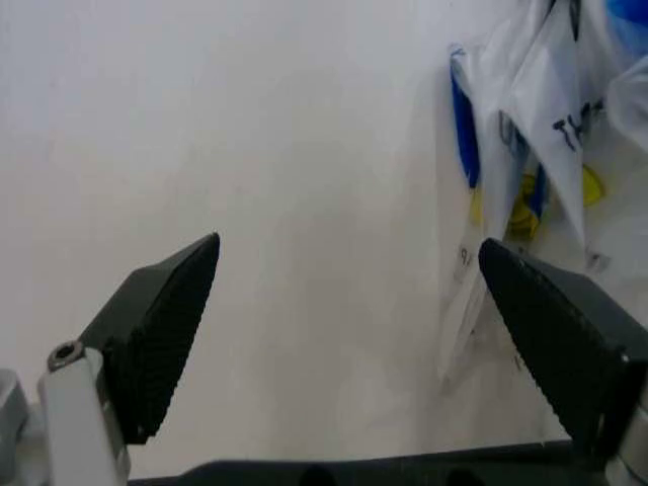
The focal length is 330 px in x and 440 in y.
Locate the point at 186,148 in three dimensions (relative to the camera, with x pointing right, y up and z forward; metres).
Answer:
(-0.172, 0.093, 0.415)

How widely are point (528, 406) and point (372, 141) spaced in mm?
411

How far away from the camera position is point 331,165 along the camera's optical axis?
0.431 meters

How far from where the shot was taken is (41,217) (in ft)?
1.377

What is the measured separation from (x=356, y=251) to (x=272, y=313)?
0.444ft

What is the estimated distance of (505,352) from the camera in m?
0.499

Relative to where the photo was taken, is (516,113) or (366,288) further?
(366,288)

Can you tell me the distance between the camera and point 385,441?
0.523 meters

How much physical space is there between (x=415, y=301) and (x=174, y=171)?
35.5 cm

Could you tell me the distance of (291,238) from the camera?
44.6 cm

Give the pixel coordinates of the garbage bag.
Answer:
[527, 142]

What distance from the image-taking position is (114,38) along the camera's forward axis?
38.4 cm

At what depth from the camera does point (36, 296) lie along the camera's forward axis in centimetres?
44.0

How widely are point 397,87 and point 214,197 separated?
0.849ft

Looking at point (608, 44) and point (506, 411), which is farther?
point (506, 411)

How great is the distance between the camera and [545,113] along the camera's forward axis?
1.145ft

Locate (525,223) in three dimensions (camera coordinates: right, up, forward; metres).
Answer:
(0.279, 0.024, 0.449)
